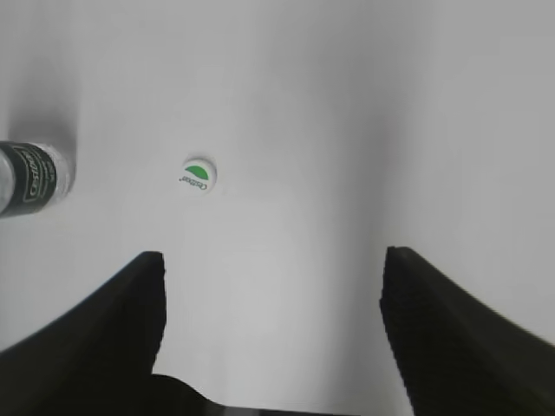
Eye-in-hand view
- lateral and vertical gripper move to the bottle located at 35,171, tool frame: left 17 cm; down 4 cm
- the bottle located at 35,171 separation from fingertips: 26 cm
